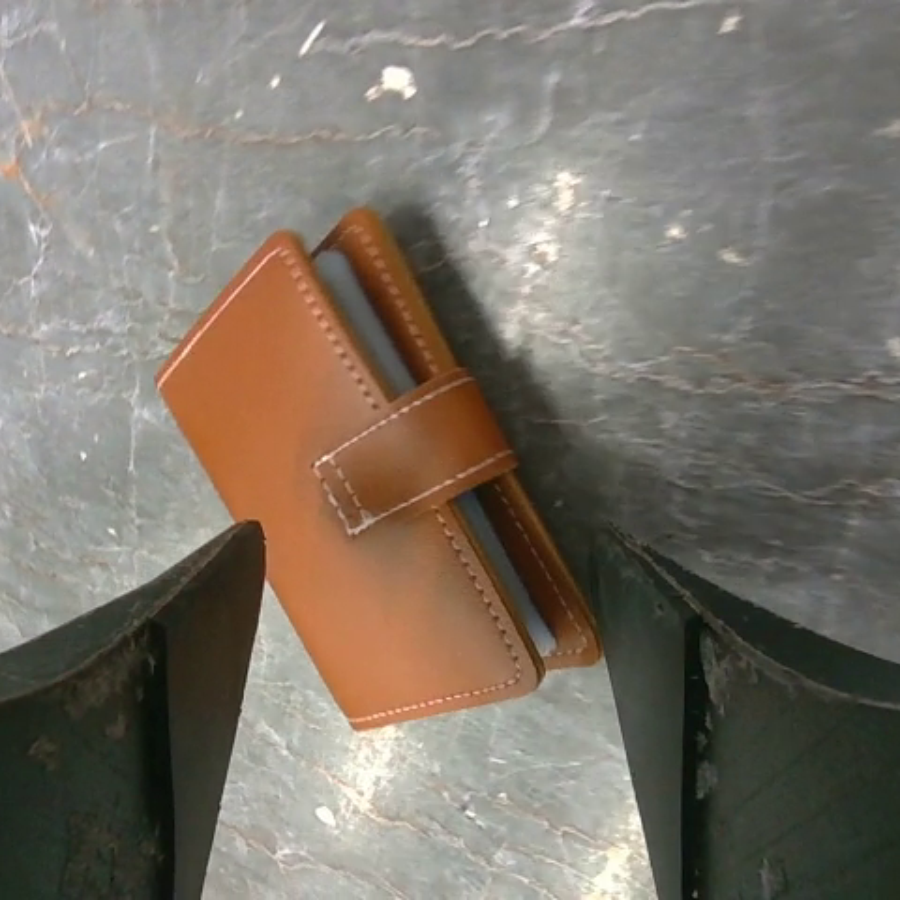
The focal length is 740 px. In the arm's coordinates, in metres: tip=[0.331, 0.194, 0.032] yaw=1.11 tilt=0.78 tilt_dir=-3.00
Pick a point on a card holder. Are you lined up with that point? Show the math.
Card holder: pixel (329, 411)
Where the gripper would land, going straight down: (425, 539)
Error right in the image ≈ -0.021 m
Error up in the image ≈ 0.025 m
Image right, in the arm's axes = (cos(yaw), sin(yaw)) = (cos(1.11), sin(1.11)) = (0.445, 0.896)
Image up, in the arm's axes = (-sin(yaw), cos(yaw)) = (-0.896, 0.445)
Move = error right × image right + error up × image up = -0.021 × (0.445, 0.896) + 0.025 × (-0.896, 0.445) = (-0.032, -0.008) m
Goal = tip + move = (0.331, 0.194) + (-0.032, -0.008) = (0.299, 0.186) m
Distance to move = √((-0.032)² + (-0.008)²) = 0.033 m
Lined up (within 0.02 m)? 0.033 ≥ 0.02, so no
